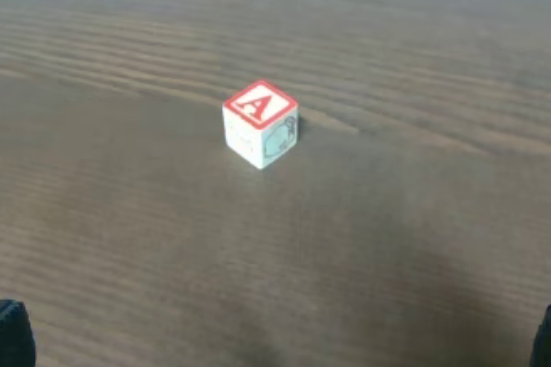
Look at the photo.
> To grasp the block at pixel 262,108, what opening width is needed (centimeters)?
4.2 cm
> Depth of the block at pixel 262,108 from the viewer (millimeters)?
288 mm
